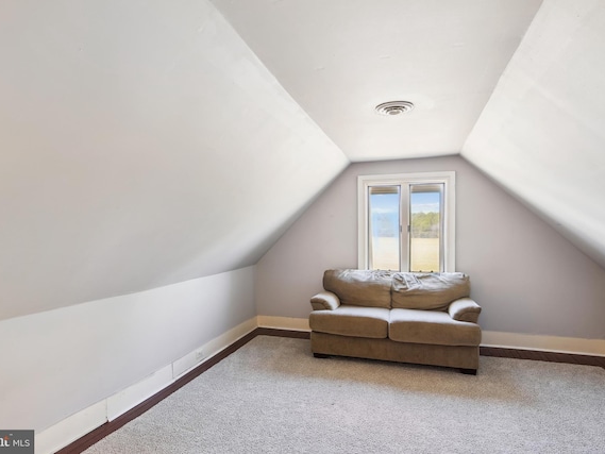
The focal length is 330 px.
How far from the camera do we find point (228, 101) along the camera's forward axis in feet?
5.23

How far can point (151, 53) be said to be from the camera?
115 centimetres

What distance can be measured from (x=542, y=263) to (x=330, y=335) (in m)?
2.40

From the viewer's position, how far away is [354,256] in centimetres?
415

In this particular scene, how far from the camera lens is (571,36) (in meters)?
1.16

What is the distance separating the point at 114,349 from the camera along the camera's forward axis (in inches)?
93.1

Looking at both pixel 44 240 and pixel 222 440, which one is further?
pixel 222 440

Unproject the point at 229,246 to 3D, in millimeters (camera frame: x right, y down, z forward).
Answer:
(-703, 186, 3159)

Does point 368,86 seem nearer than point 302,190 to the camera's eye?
Yes

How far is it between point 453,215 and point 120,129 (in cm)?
352

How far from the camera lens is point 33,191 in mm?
1274

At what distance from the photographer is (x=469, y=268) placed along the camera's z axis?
3.75m

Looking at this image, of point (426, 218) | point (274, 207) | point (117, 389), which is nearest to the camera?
point (117, 389)

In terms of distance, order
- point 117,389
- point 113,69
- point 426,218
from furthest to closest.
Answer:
point 426,218 → point 117,389 → point 113,69

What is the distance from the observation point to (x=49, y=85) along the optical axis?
100cm

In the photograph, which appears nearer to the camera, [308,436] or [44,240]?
[44,240]

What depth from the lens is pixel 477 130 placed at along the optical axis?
2646 millimetres

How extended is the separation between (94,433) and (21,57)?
89.2 inches

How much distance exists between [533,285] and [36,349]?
434 cm

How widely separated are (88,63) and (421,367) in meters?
3.34

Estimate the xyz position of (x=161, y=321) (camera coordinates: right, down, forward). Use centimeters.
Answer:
(-121, 81, 282)

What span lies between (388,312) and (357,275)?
561 millimetres

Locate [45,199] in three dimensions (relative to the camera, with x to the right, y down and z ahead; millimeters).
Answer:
(-1048, -112, 1338)
